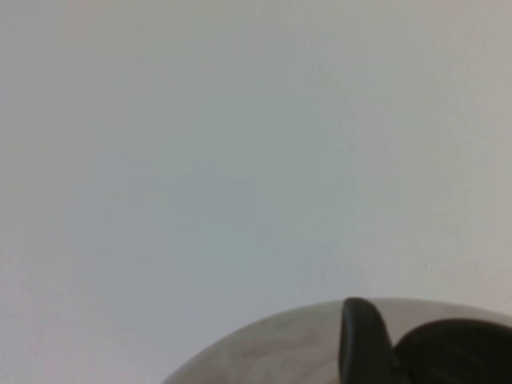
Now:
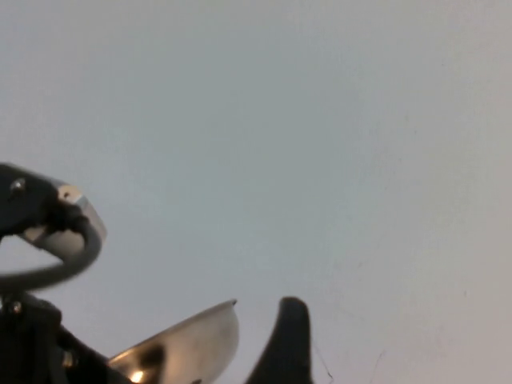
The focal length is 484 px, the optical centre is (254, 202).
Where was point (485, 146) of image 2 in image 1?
[385, 135]
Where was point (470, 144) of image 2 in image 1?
[371, 137]
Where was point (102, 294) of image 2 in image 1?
out of view
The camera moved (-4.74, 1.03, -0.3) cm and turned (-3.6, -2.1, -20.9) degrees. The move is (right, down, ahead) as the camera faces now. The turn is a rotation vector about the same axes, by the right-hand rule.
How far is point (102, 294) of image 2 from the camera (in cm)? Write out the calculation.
Match in image 1: out of view, so can't triangulate
Estimated depth ≈ 58.0 cm
